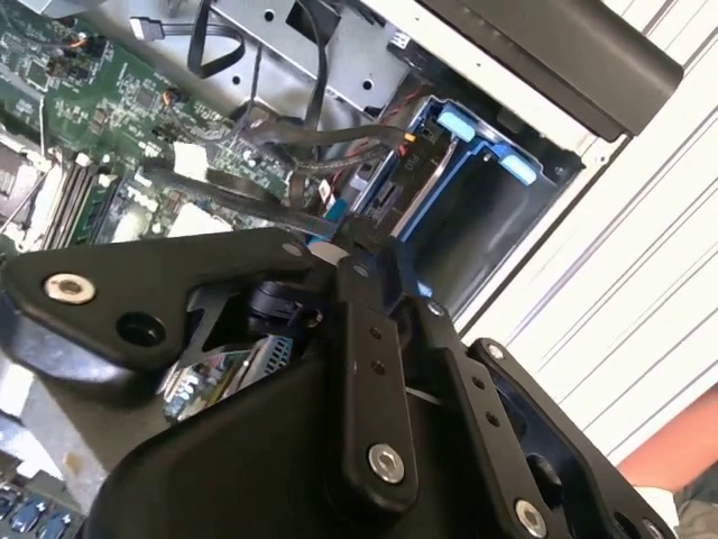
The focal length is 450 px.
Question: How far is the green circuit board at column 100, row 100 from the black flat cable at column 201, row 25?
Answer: 141 millimetres

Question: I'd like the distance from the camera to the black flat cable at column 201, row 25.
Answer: 232 millimetres

